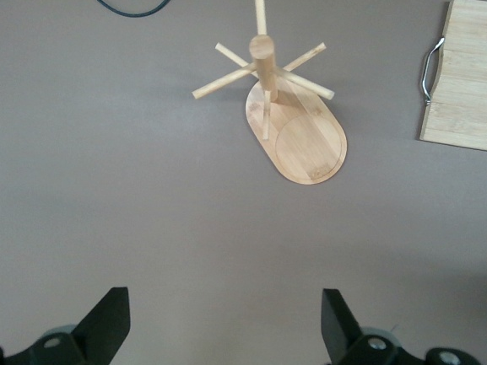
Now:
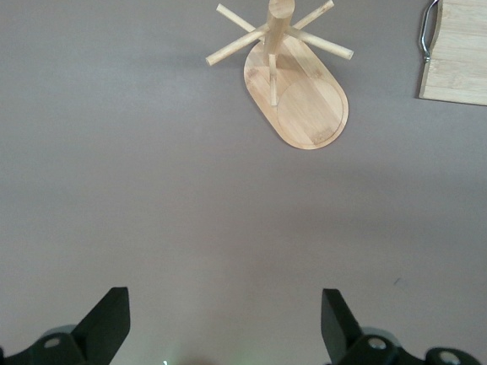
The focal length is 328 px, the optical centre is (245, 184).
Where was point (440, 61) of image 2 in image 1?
[440, 105]
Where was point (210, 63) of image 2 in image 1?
[195, 97]
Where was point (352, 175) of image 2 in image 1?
[349, 213]
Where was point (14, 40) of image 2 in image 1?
[41, 68]
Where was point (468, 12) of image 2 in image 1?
[470, 59]
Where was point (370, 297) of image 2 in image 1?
hidden
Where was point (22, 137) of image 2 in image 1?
[37, 155]
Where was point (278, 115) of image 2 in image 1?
[277, 148]
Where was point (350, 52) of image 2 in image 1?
[331, 93]
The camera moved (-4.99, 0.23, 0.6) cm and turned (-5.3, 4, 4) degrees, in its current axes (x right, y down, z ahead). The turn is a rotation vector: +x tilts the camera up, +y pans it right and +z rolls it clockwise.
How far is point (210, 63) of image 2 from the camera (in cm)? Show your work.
In image 1: (195, 97)
Lens distortion: small
Corrected for the turn = (195, 97) rotated by (5.3, -4, -4) degrees = (162, 67)
Shift in x = 162 - 210 = -48 px
Pixels from centre = 162 - 245 = -83 px
Depth = (focal length · move right - pixels from centre · move ahead) / shift = (328 · (-4.99) - (-83) · 0.6) / (-48) = (-1636.72 - (-49.8)) / (-48) = -1586.92 / (-48) = 33.1 cm
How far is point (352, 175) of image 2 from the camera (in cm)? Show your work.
In image 1: (349, 213)
Lens distortion: small
Corrected for the turn = (349, 213) rotated by (5.3, -4, -4) degrees = (325, 176)
Shift in x = 325 - 352 = -27 px
Pixels from centre = 325 - 245 = 80 px
Depth = (focal length · move right - pixels from centre · move ahead) / shift = (328 · (-4.99) - 80 · 0.6) / (-27) = (-1636.72 - 48) / (-27) = -1684.72 / (-27) = 62.4 cm
